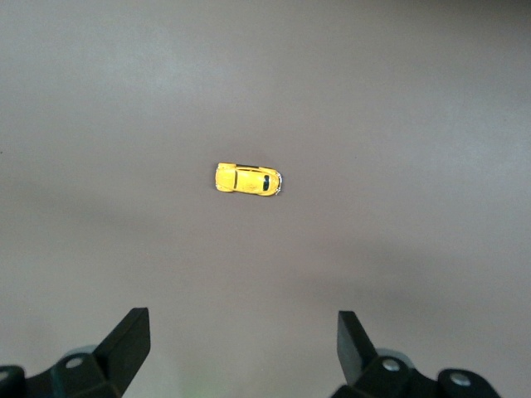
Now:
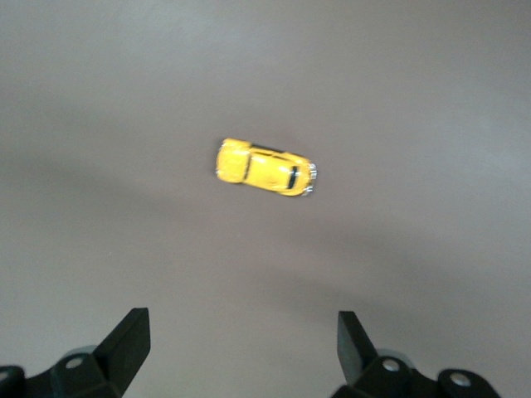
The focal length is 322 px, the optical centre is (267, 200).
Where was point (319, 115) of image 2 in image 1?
[279, 140]
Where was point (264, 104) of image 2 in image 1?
[242, 137]
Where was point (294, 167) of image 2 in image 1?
[267, 176]
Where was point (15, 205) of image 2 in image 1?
[78, 227]
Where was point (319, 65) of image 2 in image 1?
[274, 108]
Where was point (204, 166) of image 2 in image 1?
[207, 183]
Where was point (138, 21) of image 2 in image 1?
[153, 94]
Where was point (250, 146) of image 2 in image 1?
[235, 166]
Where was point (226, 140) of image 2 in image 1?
[219, 164]
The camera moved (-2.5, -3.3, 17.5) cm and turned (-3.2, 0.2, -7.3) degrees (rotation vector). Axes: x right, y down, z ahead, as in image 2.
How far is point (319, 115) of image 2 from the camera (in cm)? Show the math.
In image 1: (279, 140)
Lens distortion: small
Without the rotation = (279, 140) rotated by (3.2, -0.2, 7.3) degrees = (287, 123)
Shift in x = 287 - 319 = -32 px
Pixels from centre = 287 - 267 = 20 px
Depth = (focal length · move right - pixels from centre · move ahead) / shift = (322 · (-2.5) - 20 · 17.5) / (-32) = (-805 - 350) / (-32) = -1155 / (-32) = 36.1 cm
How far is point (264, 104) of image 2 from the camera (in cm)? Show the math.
In image 1: (242, 137)
Lens distortion: small
Without the rotation = (242, 137) rotated by (3.2, -0.2, 7.3) degrees = (250, 115)
Shift in x = 250 - 264 = -14 px
Pixels from centre = 250 - 267 = -17 px
Depth = (focal length · move right - pixels from centre · move ahead) / shift = (322 · (-2.5) - (-17) · 17.5) / (-14) = (-805 - (-297.5)) / (-14) = -507.5 / (-14) = 36.2 cm
